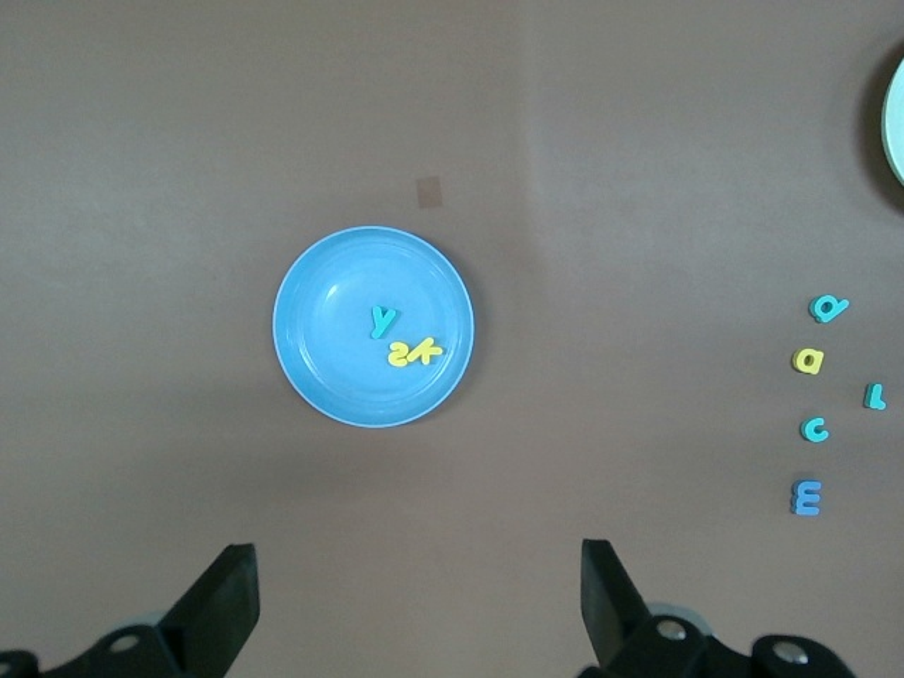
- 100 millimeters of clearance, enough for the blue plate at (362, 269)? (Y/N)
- N
